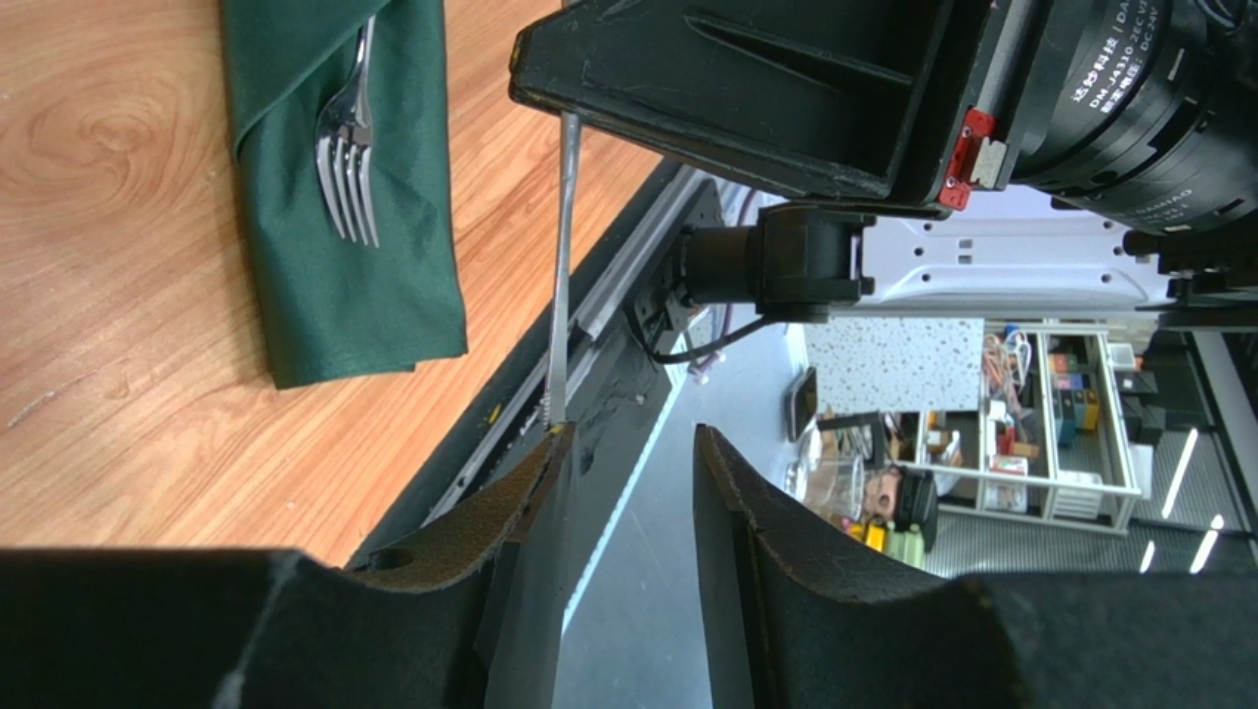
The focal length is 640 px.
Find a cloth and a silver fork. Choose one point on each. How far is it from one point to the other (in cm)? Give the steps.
Cloth: at (361, 303), depth ≈ 23.2 cm
Silver fork: at (343, 126), depth ≈ 23.7 cm
Gap across the image ≈ 6.7 cm
Depth gap = 23.7 - 23.2 = 0.5 cm
Total distance = sqrt(gap across the image^2 + depth gap^2) = sqrt(6.7^2 + 0.5^2) = 6.7 cm
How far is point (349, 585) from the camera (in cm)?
4.0
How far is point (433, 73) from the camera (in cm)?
26.3
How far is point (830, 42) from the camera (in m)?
0.134
